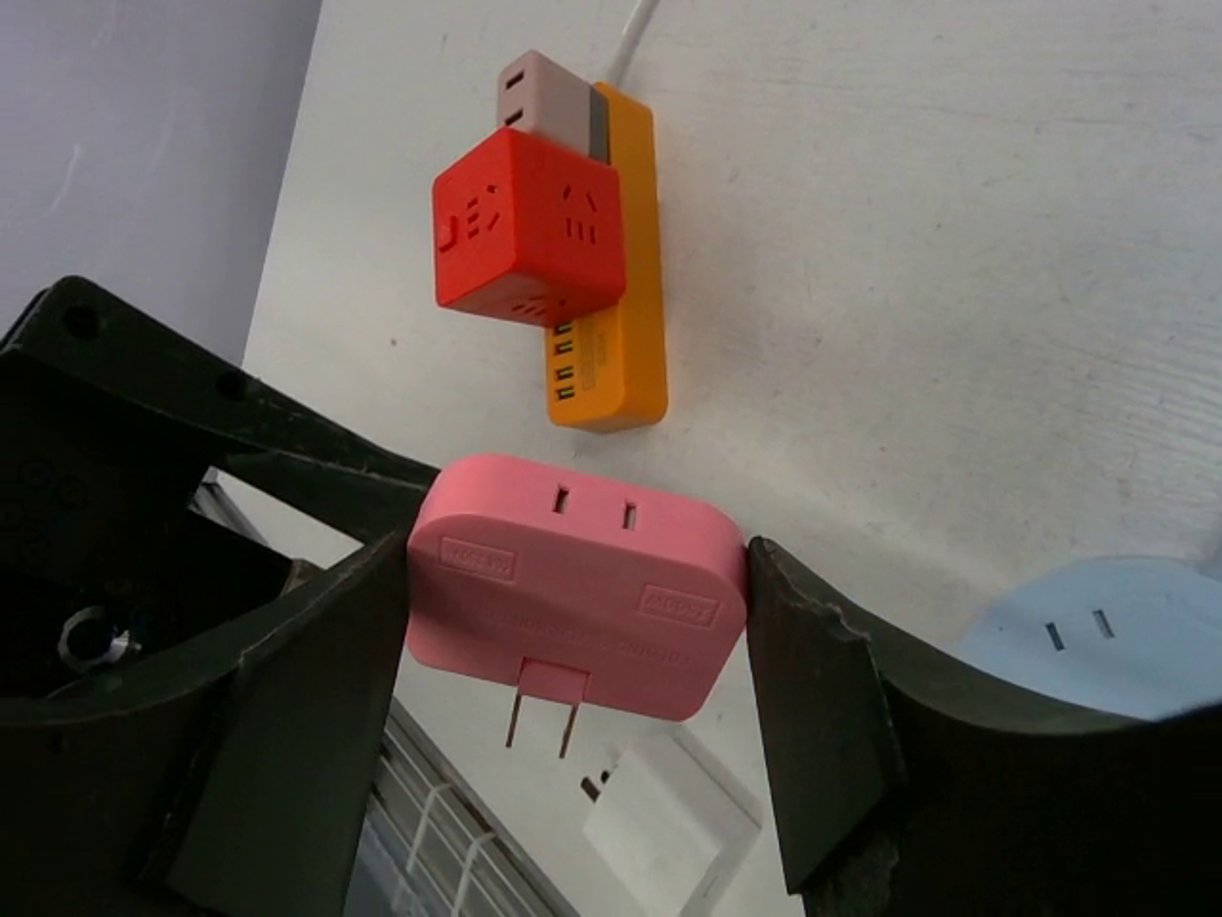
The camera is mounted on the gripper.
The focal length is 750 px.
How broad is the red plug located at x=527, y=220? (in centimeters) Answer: Around 7.9 centimeters across.
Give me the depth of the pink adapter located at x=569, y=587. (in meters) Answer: Depth: 0.137 meters.
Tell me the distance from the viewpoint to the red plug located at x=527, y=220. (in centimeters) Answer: Approximately 28.5 centimeters.
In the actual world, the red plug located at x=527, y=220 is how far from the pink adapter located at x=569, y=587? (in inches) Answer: 7.5 inches or so.
